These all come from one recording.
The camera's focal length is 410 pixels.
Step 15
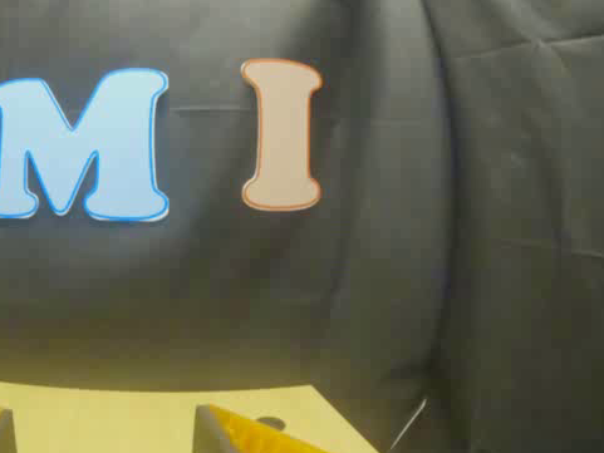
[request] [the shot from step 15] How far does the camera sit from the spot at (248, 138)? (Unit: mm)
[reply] 679 mm
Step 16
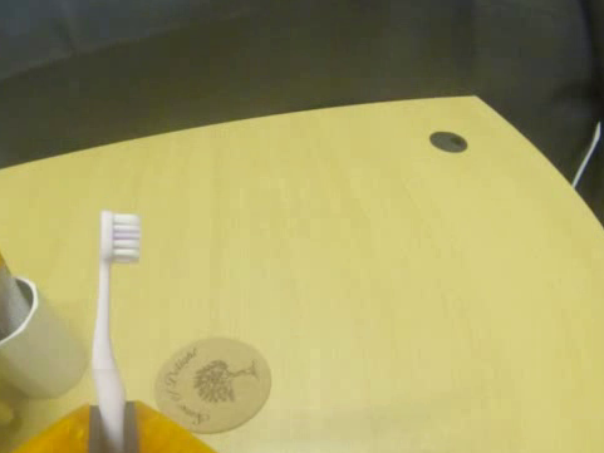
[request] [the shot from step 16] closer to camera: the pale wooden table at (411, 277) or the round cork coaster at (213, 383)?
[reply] The round cork coaster
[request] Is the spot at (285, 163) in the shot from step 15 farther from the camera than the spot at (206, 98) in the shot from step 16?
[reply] Yes
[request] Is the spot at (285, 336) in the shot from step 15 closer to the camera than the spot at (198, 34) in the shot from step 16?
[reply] No
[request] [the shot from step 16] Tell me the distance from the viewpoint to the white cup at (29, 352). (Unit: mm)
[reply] 190 mm
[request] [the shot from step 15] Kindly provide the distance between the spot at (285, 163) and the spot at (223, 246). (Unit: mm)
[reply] 193 mm
